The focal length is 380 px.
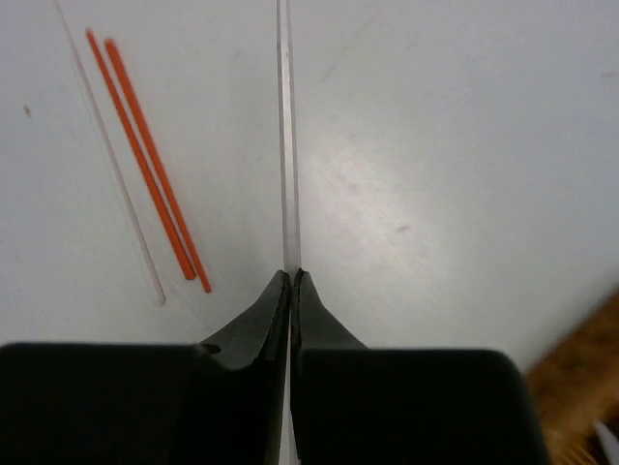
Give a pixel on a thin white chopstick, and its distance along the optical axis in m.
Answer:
(285, 135), 0.270 m

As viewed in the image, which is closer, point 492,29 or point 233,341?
point 233,341

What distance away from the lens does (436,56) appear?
270mm

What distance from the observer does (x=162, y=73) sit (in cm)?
27.3

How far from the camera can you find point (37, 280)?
27.2 cm

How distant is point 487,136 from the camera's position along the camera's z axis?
0.882ft

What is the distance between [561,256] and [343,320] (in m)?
0.162

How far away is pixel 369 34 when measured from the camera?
271 millimetres

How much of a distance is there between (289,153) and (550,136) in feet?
0.614

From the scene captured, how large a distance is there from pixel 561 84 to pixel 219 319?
297 mm

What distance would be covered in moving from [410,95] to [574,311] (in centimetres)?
19.3

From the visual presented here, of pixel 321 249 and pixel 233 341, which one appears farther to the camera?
pixel 321 249

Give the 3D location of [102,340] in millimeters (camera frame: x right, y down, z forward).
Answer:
(-150, 74, 271)

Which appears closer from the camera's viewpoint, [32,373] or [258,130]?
[32,373]

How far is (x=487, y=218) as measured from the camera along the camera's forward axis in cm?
26.8

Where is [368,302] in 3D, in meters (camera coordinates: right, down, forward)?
(0.042, 0.046, 0.269)

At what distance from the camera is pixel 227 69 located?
27.3cm

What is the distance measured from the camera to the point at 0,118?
27.5 cm
